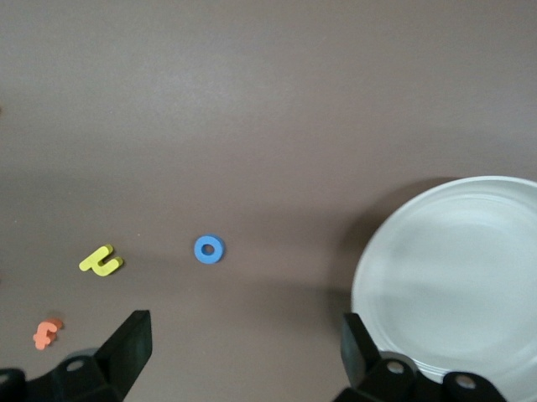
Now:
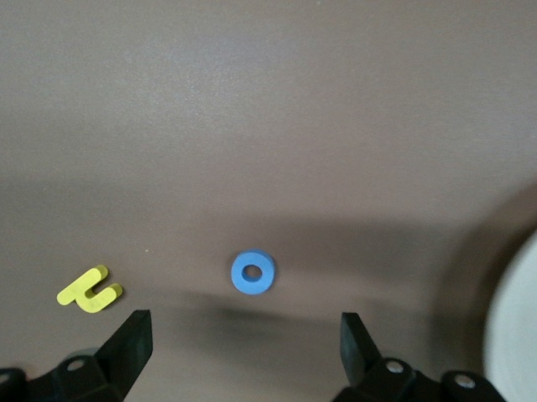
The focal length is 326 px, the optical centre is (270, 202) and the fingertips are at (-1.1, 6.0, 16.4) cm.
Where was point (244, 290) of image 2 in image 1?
[203, 260]
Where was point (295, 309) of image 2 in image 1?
[237, 274]
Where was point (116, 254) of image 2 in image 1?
[118, 236]
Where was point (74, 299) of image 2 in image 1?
[90, 267]
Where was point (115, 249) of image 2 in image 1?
[117, 233]
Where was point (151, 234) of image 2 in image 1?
[141, 223]
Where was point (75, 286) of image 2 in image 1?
[91, 258]
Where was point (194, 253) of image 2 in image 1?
[170, 236]
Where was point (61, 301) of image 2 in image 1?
[82, 268]
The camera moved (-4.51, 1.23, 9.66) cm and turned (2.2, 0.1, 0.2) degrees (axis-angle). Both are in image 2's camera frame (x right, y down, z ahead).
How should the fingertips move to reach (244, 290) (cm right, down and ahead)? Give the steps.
In image 1: (203, 260)
Lens distortion: small
With the camera's turn undone = (203, 260) rotated by (-2.2, -0.1, -0.2) degrees = (202, 273)
Shift in x = 202 - 244 = -42 px
Pixels from centre = 202 - 270 = -68 px
Depth = (focal length * move right - pixels from centre * move ahead) / shift = (326 * (-4.51) - (-68) * 9.66) / (-42) = (-1470.26 - (-656.88)) / (-42) = -813.38 / (-42) = 19.4 cm
Right of the camera = (x - centre x) * depth / focal length = (244 - 270) * 19.4 / 326 = -1.5 cm
Down from the camera = (y - centre y) * depth / focal length = (290 - 202) * 19.4 / 326 = 5.2 cm
Offset = (right, down, depth) - fingertips = (-1.5, 5.2, 19.4) - (-1.1, 6.0, 16.4) = (-0.4, -0.8, 3.0) cm
Between the fingers? no
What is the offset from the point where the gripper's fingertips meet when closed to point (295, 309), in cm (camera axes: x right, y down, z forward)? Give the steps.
In image 1: (237, 274)
Lens distortion: small
With the camera's turn undone = (237, 274) rotated by (-2.2, -0.1, -0.2) degrees = (236, 287)
Shift in x = 236 - 295 = -59 px
Pixels from centre = 236 - 270 = -34 px
Depth = (focal length * move right - pixels from centre * move ahead) / shift = (326 * (-4.51) - (-34) * 9.66) / (-59) = (-1470.26 - (-328.44)) / (-59) = -1141.82 / (-59) = 19.4 cm
Right of the camera = (x - centre x) * depth / focal length = (295 - 270) * 19.4 / 326 = 1.5 cm
Down from the camera = (y - centre y) * depth / focal length = (309 - 202) * 19.4 / 326 = 6.4 cm
Offset = (right, down, depth) - fingertips = (1.5, 6.4, 19.4) - (-1.1, 6.0, 16.4) = (2.6, 0.4, 3.0) cm
Between the fingers? no
